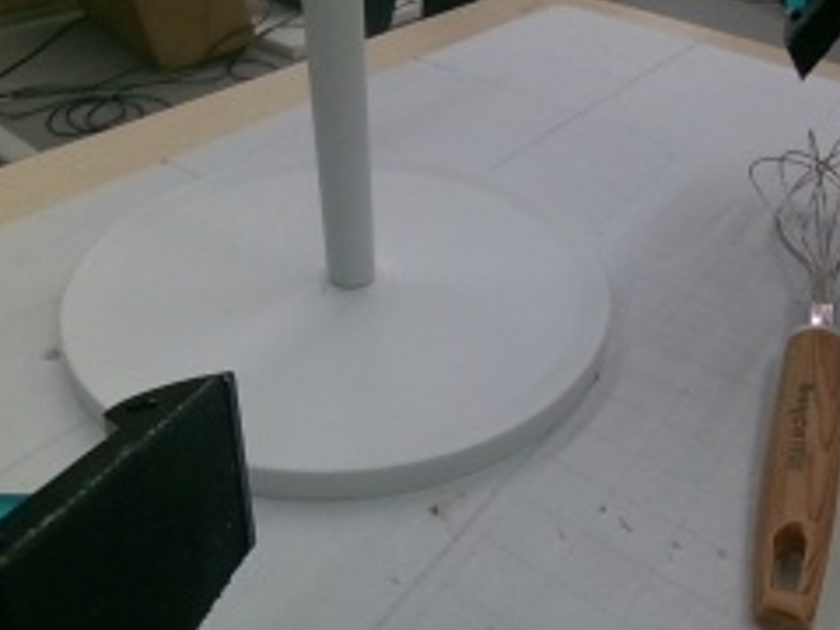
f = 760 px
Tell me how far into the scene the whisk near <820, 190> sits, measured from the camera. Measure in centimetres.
Roughly 42.9 cm.
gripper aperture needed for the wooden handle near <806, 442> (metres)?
Roughly 0.022 m.
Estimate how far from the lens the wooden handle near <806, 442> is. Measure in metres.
Roughly 0.244 m.
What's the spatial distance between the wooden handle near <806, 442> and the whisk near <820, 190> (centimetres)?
Roughly 23.5 cm.
